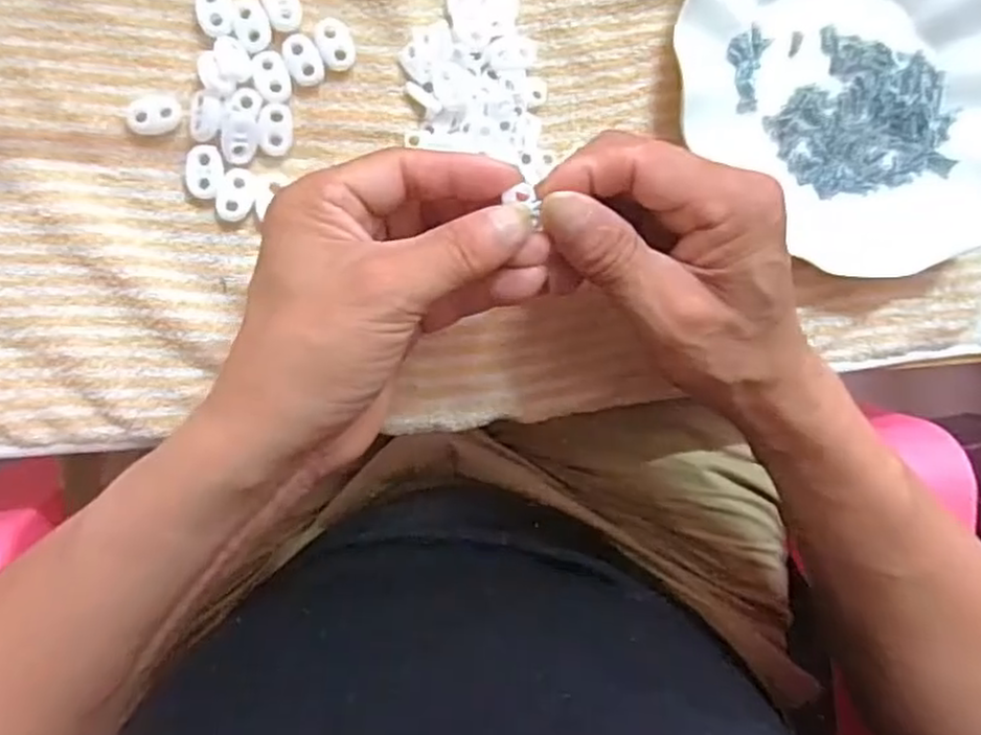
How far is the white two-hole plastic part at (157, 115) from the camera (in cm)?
31.0
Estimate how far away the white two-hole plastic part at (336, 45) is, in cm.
32.0
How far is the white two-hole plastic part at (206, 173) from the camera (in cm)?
30.9
